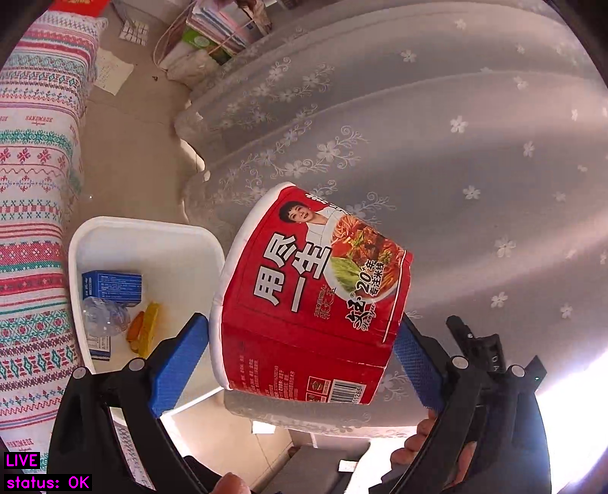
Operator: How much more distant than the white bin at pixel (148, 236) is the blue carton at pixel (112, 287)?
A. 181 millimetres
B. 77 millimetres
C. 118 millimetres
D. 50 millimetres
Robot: B. 77 millimetres
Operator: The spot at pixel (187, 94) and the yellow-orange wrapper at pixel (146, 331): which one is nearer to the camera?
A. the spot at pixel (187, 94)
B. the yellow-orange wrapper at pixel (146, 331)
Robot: B. the yellow-orange wrapper at pixel (146, 331)
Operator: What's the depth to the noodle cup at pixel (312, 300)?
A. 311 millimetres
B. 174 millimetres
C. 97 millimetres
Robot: C. 97 millimetres
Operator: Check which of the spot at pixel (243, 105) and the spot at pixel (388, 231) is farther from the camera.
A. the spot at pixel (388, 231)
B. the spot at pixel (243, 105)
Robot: B. the spot at pixel (243, 105)
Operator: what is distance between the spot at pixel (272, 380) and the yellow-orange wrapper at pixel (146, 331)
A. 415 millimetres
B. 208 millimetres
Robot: A. 415 millimetres
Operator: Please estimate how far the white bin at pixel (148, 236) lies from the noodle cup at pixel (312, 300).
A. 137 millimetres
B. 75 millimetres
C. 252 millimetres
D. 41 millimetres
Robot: C. 252 millimetres
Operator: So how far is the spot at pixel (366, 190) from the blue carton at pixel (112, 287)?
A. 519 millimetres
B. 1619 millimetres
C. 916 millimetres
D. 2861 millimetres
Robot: A. 519 millimetres
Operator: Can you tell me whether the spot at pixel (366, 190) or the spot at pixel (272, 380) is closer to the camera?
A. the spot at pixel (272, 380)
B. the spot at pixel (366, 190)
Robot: A. the spot at pixel (272, 380)
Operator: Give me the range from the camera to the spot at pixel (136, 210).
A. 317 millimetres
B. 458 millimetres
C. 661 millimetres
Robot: B. 458 millimetres
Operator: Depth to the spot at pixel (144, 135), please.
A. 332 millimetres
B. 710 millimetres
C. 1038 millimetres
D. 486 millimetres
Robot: D. 486 millimetres
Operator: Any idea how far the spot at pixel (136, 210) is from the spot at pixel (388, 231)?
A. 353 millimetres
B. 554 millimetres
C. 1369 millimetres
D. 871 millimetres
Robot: B. 554 millimetres
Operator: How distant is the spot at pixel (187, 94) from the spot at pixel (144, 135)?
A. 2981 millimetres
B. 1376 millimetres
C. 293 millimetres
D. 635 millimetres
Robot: C. 293 millimetres
